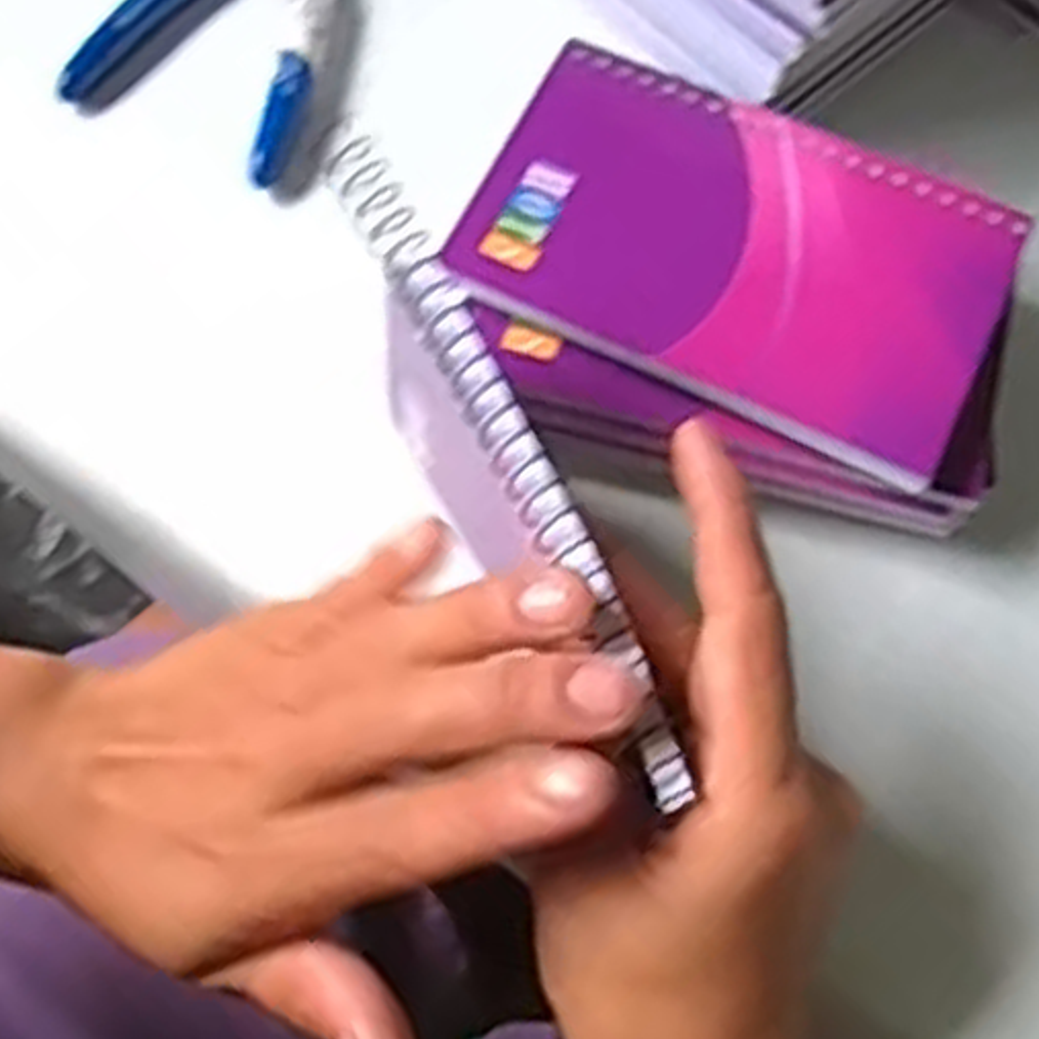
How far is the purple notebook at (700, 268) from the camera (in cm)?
36.7
